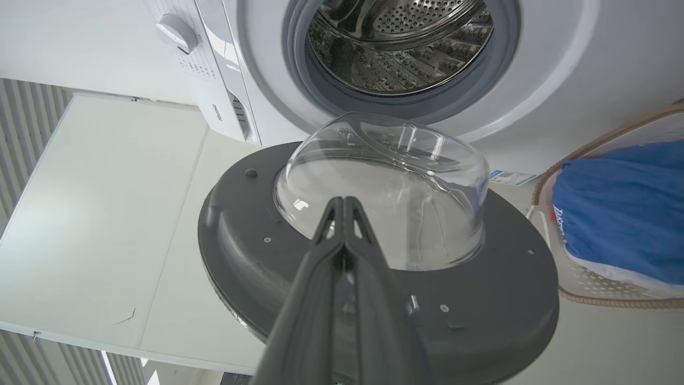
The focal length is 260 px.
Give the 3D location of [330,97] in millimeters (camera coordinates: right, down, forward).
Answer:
(-18, -183, 525)

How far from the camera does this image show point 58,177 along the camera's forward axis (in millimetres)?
1263

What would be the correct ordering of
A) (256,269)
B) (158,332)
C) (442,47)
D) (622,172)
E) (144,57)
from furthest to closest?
1. (144,57)
2. (158,332)
3. (442,47)
4. (622,172)
5. (256,269)

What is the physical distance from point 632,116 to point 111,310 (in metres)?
1.693

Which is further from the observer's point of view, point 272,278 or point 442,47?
point 442,47

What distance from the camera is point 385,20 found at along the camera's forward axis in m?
0.737

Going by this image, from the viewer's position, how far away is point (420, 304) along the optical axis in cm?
23.0

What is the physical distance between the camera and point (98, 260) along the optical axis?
1127 millimetres

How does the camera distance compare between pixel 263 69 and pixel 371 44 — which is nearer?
pixel 263 69

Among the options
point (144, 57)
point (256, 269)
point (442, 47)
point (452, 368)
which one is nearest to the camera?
point (452, 368)

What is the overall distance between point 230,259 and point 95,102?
6.335 feet

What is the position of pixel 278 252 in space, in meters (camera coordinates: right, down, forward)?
(-0.058, 0.061, 0.253)

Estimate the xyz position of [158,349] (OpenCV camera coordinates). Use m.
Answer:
(-0.707, 0.627, 1.006)

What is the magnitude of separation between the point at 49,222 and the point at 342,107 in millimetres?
1527

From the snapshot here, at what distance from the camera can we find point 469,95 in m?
0.461

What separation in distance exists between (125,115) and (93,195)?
513mm

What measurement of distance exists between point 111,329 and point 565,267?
149.9 centimetres

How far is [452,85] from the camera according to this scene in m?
0.500

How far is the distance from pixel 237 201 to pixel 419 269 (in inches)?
8.52

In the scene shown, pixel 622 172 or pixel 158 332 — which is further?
pixel 158 332

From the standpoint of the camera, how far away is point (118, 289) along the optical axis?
1087 mm

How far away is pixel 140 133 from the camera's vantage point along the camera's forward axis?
1.431 meters

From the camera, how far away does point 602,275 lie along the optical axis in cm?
42.8
